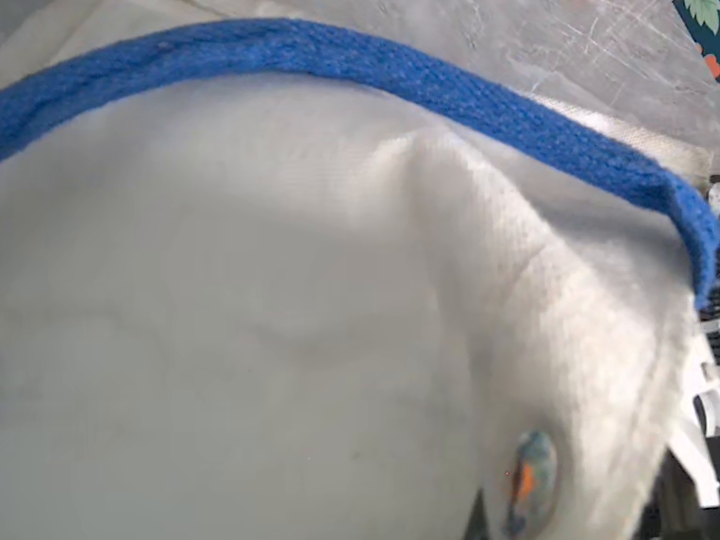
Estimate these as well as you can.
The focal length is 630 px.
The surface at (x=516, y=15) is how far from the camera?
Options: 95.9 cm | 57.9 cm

57.9 cm

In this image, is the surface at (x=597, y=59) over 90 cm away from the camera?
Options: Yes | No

No

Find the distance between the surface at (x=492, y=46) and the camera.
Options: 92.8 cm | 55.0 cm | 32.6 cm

55.0 cm

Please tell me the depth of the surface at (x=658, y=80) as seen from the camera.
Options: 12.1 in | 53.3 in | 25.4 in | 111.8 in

25.4 in

